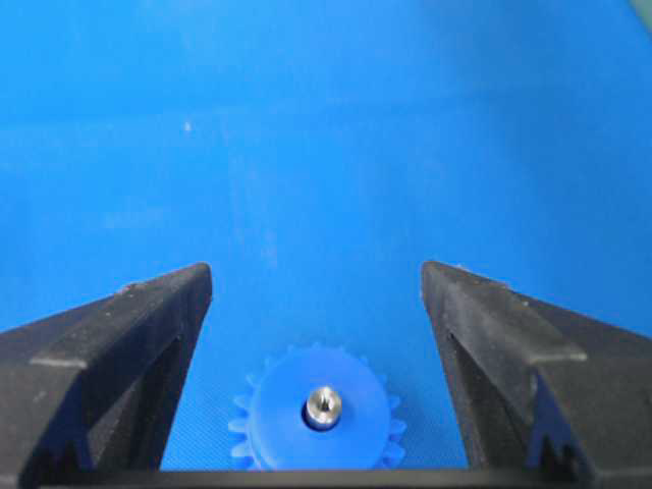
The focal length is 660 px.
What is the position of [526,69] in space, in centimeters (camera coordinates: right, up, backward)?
(12.1, 10.9, -39.1)

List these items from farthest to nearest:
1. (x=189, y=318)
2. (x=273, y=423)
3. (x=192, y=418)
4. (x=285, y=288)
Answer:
(x=285, y=288)
(x=192, y=418)
(x=273, y=423)
(x=189, y=318)

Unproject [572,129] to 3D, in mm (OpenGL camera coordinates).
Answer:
(139, 69, -368)

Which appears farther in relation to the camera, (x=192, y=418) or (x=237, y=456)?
(x=192, y=418)

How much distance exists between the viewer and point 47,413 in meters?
0.076

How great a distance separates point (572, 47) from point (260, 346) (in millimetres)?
273

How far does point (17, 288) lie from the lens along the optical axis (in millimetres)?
289

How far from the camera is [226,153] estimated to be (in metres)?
0.339

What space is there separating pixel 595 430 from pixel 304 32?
0.355 metres

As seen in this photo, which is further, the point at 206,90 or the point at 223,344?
the point at 206,90

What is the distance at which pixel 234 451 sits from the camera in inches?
9.15

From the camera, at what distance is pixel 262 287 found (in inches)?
11.79

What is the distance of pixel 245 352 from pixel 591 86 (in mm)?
259

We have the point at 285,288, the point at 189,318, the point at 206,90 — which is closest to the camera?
the point at 189,318

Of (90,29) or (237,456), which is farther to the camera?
(90,29)

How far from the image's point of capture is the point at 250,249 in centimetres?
31.0

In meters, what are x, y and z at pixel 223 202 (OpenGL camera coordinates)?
(-0.048, 0.025, -0.322)

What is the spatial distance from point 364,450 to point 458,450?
6.4 cm

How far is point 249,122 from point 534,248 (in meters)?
0.160

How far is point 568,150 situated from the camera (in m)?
0.360

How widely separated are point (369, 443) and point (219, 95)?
216mm

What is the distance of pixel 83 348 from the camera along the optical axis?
91 mm

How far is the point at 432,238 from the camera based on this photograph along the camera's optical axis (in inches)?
12.64
